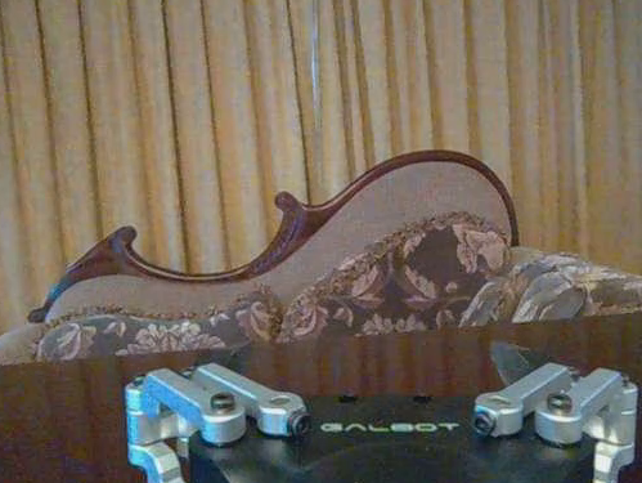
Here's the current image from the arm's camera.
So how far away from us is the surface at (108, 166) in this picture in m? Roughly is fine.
Somewhere near 2.3 metres.
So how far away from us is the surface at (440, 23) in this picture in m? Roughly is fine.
Somewhere near 2.2 metres.
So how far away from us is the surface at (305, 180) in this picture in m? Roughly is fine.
Somewhere near 2.2 metres.
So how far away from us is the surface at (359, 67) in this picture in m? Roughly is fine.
Somewhere near 2.2 metres.
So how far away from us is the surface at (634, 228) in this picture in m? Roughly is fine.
Somewhere near 2.3 metres.
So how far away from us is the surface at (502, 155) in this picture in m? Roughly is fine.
Somewhere near 2.3 metres.
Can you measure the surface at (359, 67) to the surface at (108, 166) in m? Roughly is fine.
They're about 1.2 metres apart.
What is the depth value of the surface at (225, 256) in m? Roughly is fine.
2.3 metres.
